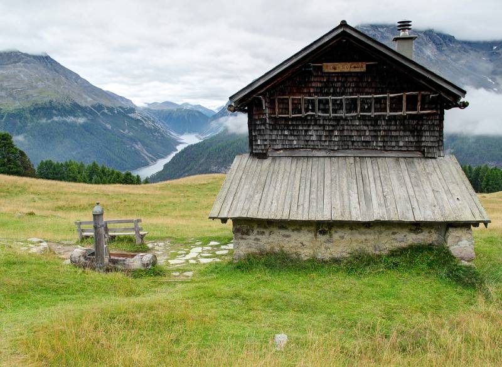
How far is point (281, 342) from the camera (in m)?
6.78
